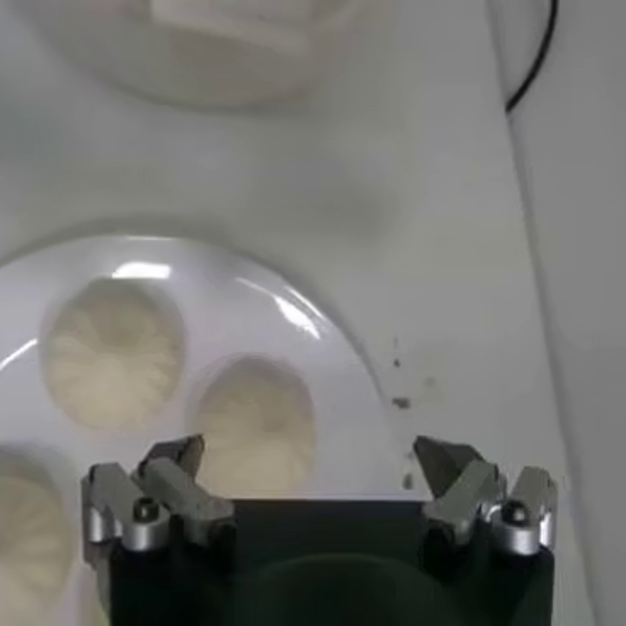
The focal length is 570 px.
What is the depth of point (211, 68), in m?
0.357
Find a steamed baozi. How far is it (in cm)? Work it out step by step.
Location: (113, 352)
Edges: (66, 414), (157, 300)
Span in pixels = sqrt((157 - 66)^2 + (414 - 300)^2) = 146 px
Real span: about 8.6 cm
Depth = focal length * real span / span in pixels = 570 * 8.6 / 146 = 33.6 cm
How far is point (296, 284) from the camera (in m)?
0.401
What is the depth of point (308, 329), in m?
0.376
